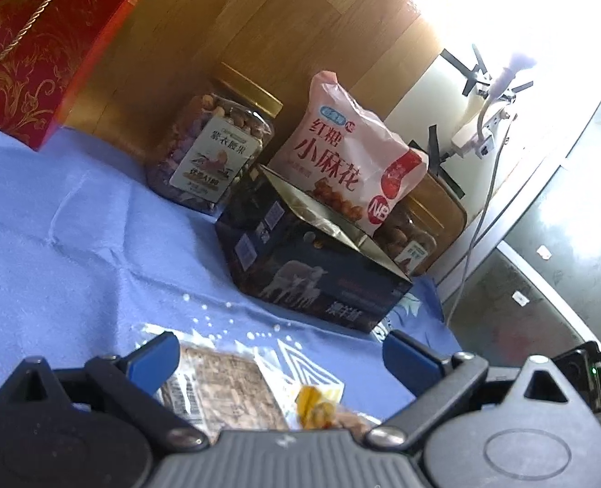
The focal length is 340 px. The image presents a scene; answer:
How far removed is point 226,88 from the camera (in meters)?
0.318

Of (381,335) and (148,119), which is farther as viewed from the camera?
(381,335)

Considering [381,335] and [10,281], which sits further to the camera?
[381,335]

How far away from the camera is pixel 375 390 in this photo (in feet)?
0.970

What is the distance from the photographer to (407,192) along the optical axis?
52.3 centimetres

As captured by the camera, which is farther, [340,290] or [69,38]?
[340,290]

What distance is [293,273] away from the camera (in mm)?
299

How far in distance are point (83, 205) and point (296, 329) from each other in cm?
19.8

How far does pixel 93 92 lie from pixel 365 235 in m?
0.399

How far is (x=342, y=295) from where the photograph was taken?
341mm

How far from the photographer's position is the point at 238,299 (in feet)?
0.869

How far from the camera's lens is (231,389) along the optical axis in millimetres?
175

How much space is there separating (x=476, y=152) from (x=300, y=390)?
1.745 ft

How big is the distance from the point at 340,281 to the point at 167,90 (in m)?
0.295

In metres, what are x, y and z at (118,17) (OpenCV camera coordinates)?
(-0.151, -0.195, 0.213)

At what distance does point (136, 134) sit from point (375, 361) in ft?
1.238

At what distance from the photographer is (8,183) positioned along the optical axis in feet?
0.548

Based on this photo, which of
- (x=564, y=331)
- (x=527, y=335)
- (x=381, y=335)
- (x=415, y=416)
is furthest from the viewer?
(x=527, y=335)

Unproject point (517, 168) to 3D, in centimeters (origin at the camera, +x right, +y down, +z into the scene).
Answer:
(53.3, -19.0, 70.8)

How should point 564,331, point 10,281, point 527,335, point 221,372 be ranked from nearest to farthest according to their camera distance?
point 10,281 < point 221,372 < point 564,331 < point 527,335

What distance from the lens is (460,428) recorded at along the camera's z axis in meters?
0.059

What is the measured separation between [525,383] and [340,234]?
11.81 inches

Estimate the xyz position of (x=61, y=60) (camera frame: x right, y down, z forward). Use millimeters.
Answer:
(-189, -151, 197)
